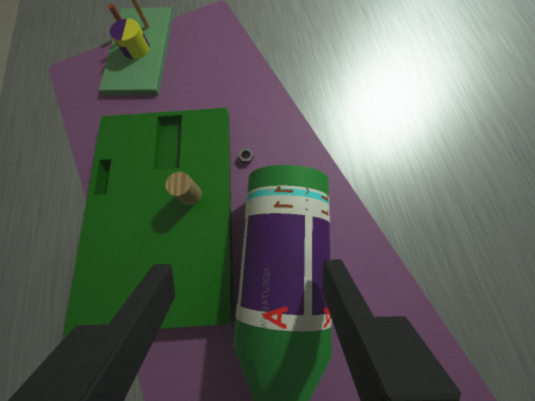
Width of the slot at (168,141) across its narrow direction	1 inch
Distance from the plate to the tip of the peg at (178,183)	1 inch
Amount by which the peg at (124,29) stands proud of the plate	1 inch
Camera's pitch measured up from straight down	15 deg
